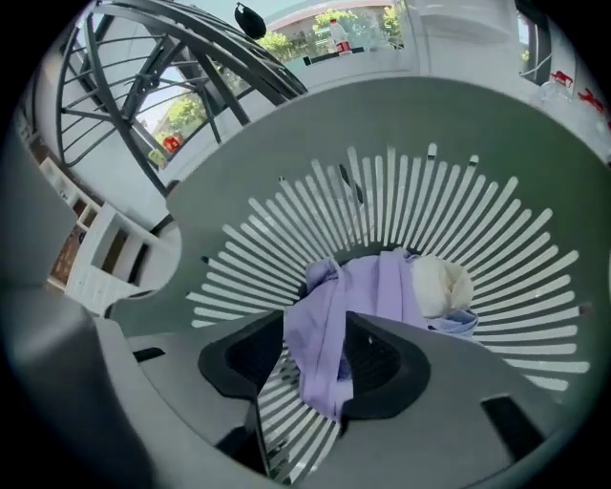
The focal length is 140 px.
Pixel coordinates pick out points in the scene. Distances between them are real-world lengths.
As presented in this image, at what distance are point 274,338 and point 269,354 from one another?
11mm

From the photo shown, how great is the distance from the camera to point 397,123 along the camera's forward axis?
0.318 feet

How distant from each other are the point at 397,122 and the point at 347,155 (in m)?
0.06

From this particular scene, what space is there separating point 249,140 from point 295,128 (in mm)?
39

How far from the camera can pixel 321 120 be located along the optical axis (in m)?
0.10

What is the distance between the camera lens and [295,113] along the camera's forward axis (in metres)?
0.09

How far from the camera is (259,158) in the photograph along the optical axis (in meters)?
0.11

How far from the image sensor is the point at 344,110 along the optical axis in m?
0.09

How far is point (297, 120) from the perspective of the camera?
96 mm

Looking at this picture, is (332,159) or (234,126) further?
(234,126)

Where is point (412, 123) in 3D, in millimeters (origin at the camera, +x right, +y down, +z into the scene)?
(89, -108, 92)

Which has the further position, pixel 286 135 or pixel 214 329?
pixel 286 135

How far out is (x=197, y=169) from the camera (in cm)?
8.7

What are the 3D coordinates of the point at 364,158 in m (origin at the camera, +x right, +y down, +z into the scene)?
(0.053, -0.090, 0.135)

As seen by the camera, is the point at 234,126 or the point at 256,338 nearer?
the point at 256,338

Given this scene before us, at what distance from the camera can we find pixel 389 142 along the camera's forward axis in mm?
117

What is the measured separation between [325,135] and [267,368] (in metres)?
0.19
